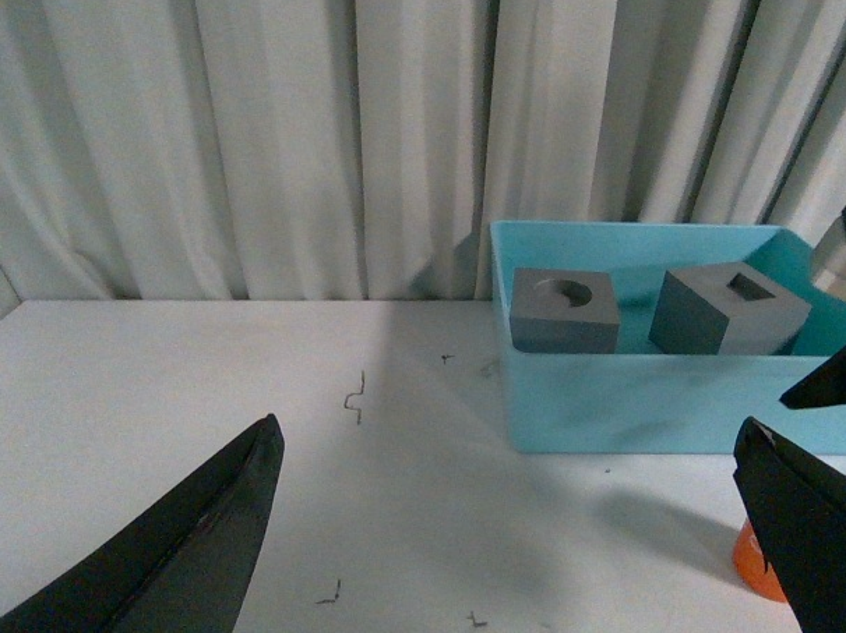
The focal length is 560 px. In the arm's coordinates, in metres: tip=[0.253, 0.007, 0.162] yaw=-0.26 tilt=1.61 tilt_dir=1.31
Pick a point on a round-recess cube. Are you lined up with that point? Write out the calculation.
Round-recess cube: at (564, 313)
Where the gripper would land, going straight down: below the image
Error right in the image ≈ 0.094 m
Error up in the image ≈ 0.314 m
Image right, in the arm's axes = (cos(yaw), sin(yaw)) = (cos(-0.26), sin(-0.26)) = (0.966, -0.257)
Image up, in the arm's axes = (-sin(yaw), cos(yaw)) = (0.257, 0.966)
Move = error right × image right + error up × image up = 0.094 × (0.966, -0.257) + 0.314 × (0.257, 0.966) = (0.172, 0.279) m
New position = tip + move = (0.253, 0.007) + (0.172, 0.279) = (0.425, 0.286) m
Length of the move = √(0.172² + 0.279²) = 0.328 m
Lined up (within 0.02 m)? 0.328 ≥ 0.02, so no
